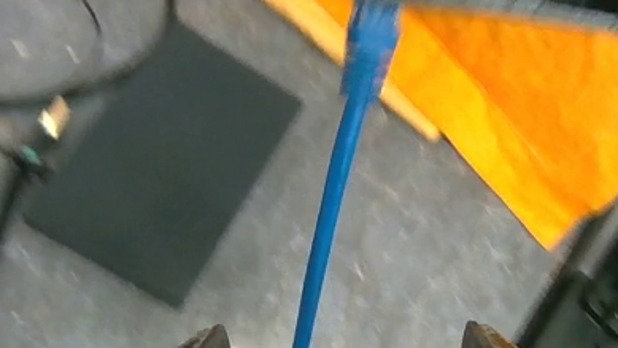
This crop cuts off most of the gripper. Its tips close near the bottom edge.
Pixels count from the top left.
Q: How far does the hand need to go straight ahead to be even with the switch located at (x=161, y=166)? Give it in m.
A: 0.196 m
Q: How far do I need to slide sideways to line up with the plug located at (x=374, y=34)? Give it in m.
A: right: 0.008 m
Q: gripper pushed 0.037 m where it points... still short of the plug located at (x=374, y=34)?
A: yes
Q: Does the switch located at (x=161, y=166) lie on the left-hand or right-hand side of the gripper?
A: left
